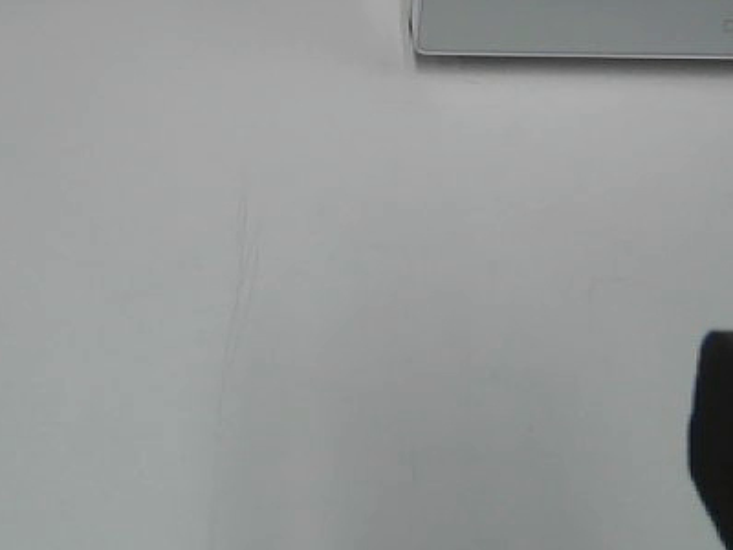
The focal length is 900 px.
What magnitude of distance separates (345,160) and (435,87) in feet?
0.262

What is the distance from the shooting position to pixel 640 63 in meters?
0.546

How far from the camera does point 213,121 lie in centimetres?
50.8

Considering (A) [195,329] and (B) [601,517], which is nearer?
(B) [601,517]

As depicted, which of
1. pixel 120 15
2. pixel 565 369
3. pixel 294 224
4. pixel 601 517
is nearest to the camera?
pixel 601 517

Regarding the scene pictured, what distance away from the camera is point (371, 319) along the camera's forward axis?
1.430ft

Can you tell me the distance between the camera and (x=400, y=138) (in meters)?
0.505

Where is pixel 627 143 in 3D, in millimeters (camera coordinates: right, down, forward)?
(146, -73, 507)

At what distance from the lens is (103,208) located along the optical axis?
1.539 ft

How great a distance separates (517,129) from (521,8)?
68mm

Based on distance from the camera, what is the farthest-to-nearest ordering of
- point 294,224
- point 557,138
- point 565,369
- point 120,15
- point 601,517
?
point 120,15 > point 557,138 > point 294,224 > point 565,369 > point 601,517

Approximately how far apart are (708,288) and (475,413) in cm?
13.7

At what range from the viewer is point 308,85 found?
1.730 feet

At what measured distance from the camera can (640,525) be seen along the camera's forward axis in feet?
1.259

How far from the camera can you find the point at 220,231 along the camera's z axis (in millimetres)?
463

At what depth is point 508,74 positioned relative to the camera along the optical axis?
0.538 metres

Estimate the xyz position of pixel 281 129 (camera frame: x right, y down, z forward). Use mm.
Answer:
(-48, -83, 506)

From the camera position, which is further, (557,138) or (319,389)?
(557,138)

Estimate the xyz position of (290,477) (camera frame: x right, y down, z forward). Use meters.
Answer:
(-0.032, 0.084, 0.389)

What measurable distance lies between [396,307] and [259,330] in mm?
67

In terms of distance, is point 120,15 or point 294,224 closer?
point 294,224

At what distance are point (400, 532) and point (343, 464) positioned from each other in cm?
3.6

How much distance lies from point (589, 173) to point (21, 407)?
309mm
